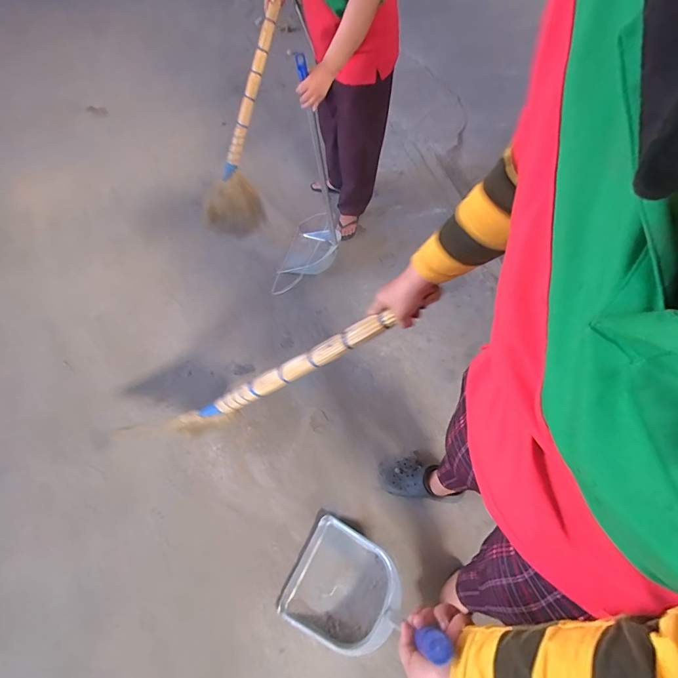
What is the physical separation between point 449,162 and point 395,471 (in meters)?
1.931

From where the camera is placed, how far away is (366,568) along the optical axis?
106.2 cm

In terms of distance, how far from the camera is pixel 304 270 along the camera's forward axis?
1.617m

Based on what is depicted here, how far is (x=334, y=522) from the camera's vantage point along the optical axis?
112.4 cm

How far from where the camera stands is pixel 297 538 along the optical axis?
44.50 inches

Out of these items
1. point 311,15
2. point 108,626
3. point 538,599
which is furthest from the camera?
point 311,15

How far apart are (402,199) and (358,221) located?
34.3 cm

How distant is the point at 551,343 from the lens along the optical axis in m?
0.242

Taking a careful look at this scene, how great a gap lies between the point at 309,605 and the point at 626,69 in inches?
49.19

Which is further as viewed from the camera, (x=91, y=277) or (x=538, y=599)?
(x=91, y=277)

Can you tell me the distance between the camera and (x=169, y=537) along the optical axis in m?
1.151

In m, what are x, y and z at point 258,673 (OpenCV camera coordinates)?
(-0.214, 0.882, 0.972)

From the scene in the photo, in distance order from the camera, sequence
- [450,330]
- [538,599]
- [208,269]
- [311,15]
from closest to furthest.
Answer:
1. [538,599]
2. [311,15]
3. [450,330]
4. [208,269]

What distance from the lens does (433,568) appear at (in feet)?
3.580

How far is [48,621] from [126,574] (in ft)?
0.686

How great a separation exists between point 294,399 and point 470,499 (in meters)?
0.674

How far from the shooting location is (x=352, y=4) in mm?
1014

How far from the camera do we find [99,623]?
103.7 centimetres

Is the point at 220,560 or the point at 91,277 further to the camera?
the point at 91,277

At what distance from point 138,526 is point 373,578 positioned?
75.3 centimetres

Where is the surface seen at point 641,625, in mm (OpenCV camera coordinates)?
(224, 212, 273)

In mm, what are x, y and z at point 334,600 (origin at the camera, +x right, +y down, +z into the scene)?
(-12, 735, 1033)

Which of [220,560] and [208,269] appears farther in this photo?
[208,269]
